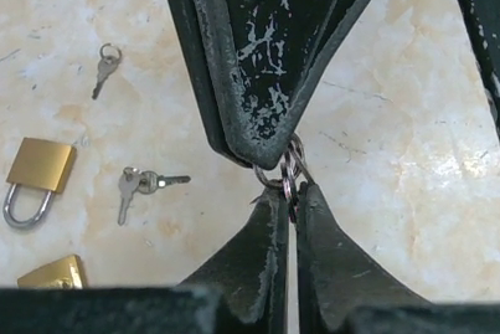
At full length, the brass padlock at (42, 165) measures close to 0.058 m.
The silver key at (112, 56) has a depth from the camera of 0.382 m.
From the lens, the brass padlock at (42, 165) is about 0.340 m away.
